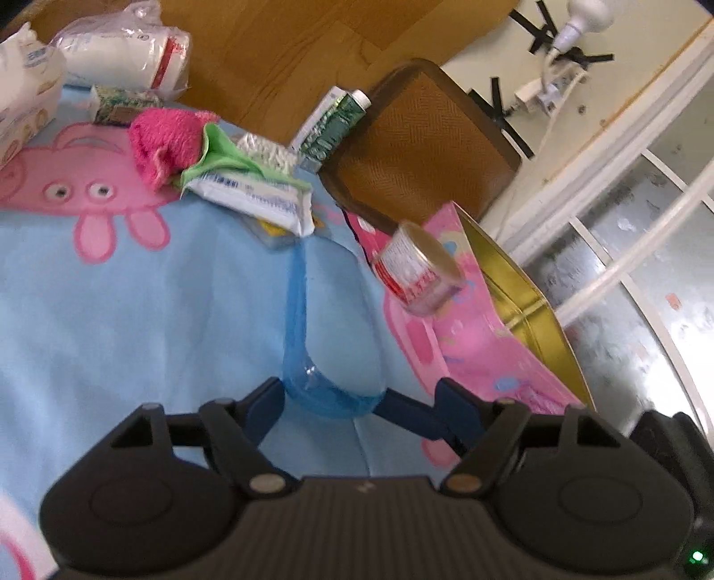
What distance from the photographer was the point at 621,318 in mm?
499

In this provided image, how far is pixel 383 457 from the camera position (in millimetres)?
185

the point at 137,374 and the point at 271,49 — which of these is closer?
the point at 137,374

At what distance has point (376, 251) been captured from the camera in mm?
356

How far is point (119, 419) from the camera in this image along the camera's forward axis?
101mm

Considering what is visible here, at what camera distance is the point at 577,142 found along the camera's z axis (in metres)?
0.574

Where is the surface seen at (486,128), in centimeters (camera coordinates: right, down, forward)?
(20.8, -30.8, 49.0)

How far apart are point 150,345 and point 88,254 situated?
6.5cm

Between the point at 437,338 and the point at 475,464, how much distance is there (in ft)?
0.851

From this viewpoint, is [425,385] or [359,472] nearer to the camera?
[359,472]

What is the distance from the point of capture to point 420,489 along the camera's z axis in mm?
58

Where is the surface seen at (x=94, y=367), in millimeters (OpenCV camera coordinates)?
(-115, 26, 104)

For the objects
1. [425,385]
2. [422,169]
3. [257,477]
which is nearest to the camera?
[257,477]

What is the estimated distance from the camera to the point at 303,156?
40.2 centimetres

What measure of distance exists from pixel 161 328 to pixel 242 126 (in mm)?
375

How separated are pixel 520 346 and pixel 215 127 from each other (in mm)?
314

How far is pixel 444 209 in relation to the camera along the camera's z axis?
485 mm

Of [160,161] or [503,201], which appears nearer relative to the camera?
[160,161]

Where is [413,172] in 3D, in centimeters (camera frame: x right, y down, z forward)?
(8.0, -22.5, 52.5)

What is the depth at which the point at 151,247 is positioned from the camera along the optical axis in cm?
16.3

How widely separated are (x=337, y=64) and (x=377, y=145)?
144 mm

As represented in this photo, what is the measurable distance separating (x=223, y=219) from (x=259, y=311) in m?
0.083

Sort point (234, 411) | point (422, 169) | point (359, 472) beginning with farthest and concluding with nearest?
point (422, 169), point (359, 472), point (234, 411)
